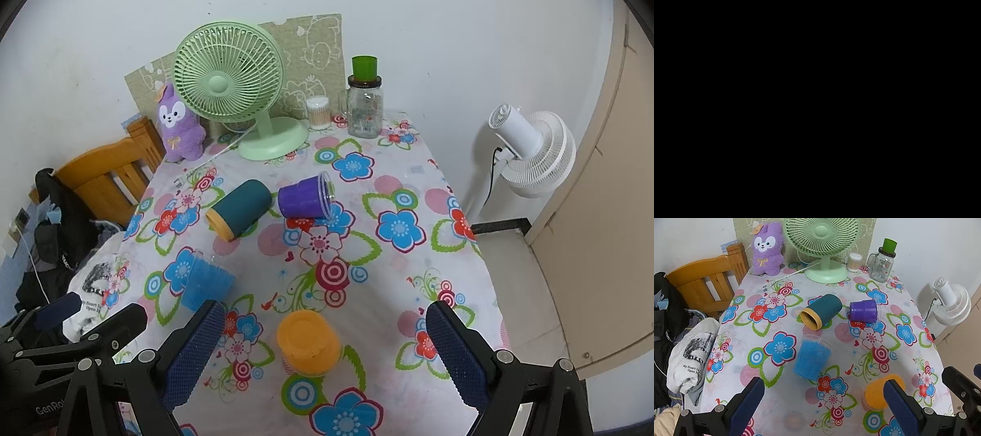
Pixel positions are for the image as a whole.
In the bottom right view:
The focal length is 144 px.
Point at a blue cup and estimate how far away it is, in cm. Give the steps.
Location: (811, 358)
Edges: (805, 378), (818, 342)
Size in pixels = sqrt((818 - 805)^2 + (378 - 342)^2) = 38 px
Actual size: about 7.8 cm
Distance from the camera = focal length * actual size / size in pixels = 144 * 7.8 / 38 = 29.6 cm
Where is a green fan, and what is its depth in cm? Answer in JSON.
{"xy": [821, 235], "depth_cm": 32.1}
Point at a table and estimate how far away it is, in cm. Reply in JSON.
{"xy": [798, 286], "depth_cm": 49.6}
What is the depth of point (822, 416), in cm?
27.2
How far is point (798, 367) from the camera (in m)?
0.282
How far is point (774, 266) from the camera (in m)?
0.502
